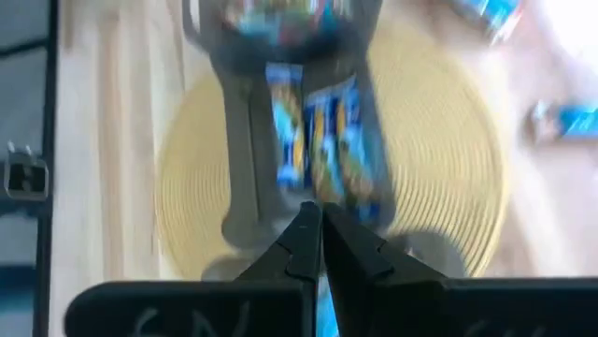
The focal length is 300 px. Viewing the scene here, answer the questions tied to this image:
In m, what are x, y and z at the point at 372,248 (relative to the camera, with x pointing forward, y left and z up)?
(0.072, -0.018, -0.019)

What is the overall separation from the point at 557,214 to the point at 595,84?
0.444 ft

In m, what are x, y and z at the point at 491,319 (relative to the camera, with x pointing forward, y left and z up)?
(0.036, -0.023, -0.018)

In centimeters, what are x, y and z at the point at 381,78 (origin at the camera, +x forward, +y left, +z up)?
(33.4, -9.3, 9.6)

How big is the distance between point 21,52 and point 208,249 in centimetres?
41.2

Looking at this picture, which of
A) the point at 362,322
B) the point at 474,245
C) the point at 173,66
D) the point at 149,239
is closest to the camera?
the point at 362,322

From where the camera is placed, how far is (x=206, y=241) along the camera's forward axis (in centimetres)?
32.9

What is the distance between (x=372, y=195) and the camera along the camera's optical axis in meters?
0.28

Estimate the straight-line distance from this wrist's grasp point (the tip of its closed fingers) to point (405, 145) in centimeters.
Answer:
23.2

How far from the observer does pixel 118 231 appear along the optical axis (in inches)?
13.84

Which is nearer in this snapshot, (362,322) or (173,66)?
(362,322)

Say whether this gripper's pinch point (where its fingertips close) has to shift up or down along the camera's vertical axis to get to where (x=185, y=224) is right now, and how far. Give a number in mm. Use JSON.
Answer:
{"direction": "down", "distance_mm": 46}

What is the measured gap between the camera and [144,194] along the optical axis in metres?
0.35

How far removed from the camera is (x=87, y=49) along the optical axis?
419mm

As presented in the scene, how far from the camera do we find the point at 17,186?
339mm

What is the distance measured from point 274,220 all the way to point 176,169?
0.13 meters

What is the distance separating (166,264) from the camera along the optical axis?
1.090 feet

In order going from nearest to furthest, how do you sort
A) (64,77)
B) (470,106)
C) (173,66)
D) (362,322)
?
(362,322)
(470,106)
(173,66)
(64,77)

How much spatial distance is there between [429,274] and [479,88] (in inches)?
12.49

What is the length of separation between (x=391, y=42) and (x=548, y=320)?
351 mm

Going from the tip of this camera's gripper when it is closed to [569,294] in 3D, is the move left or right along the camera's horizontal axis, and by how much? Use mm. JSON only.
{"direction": "right", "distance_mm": 21}

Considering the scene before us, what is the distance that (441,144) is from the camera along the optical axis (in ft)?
1.01

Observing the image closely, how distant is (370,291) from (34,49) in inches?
22.75

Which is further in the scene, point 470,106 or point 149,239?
point 149,239

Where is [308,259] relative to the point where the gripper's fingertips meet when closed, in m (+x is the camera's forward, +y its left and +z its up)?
(-0.043, 0.008, -0.002)

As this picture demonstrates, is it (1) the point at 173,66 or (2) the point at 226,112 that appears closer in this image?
(2) the point at 226,112

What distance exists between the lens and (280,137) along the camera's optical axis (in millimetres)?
313
